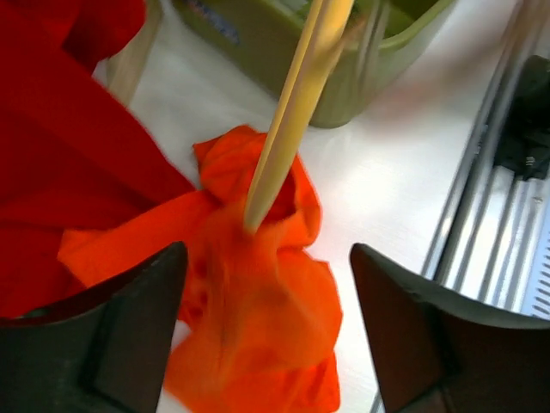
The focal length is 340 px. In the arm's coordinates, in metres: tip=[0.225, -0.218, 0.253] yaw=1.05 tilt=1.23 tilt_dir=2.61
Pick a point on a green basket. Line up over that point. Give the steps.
Green basket: pixel (256, 32)
Where the gripper would land: (267, 303)
Error right in the picture ≈ -0.019 m
Error up in the picture ≈ 0.267 m
Picture right, in the arm's axes = (cos(yaw), sin(yaw)) = (cos(1.05), sin(1.05)) = (0.498, 0.867)
Picture up, in the arm's axes = (-sin(yaw), cos(yaw)) = (-0.867, 0.498)
Move = error right × picture right + error up × picture up = -0.019 × (0.498, 0.867) + 0.267 × (-0.867, 0.498) = (-0.241, 0.116) m
New position = tip + move = (0.225, -0.218) + (-0.241, 0.116) = (-0.016, -0.102) m
Distance to move = √((-0.241)² + 0.116²) = 0.267 m
Lined up before moving (within 0.02 m)? 0.267 ≥ 0.02, so no
